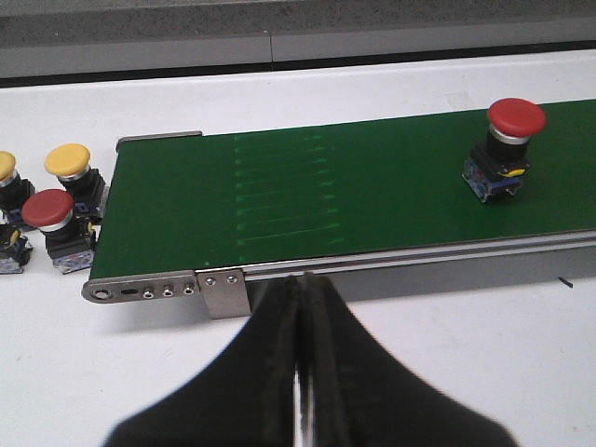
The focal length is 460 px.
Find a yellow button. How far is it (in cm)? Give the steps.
Location: (67, 160)
Edge pixels: (46, 160), (88, 160)
Size in pixels = 88 − 46 = 42 px
Physical size ≈ 3.6 cm
Depth = focal length × physical size ÷ size in pixels = 460 × 3.6 ÷ 42 = 39.4 cm
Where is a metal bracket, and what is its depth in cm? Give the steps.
Location: (222, 288)
Edge pixels: (202, 296), (245, 291)
Size in pixels = √((245 − 202)² + (296 − 291)²) = 43 px
Physical size ≈ 3.3 cm
Depth = focal length × physical size ÷ size in pixels = 460 × 3.3 ÷ 43 = 35.3 cm
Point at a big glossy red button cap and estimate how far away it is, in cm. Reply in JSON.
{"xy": [516, 116], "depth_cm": 32.5}
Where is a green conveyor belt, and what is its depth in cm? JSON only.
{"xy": [218, 200], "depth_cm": 37.5}
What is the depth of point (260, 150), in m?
0.41
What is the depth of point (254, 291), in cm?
39.5
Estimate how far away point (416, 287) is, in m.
0.40
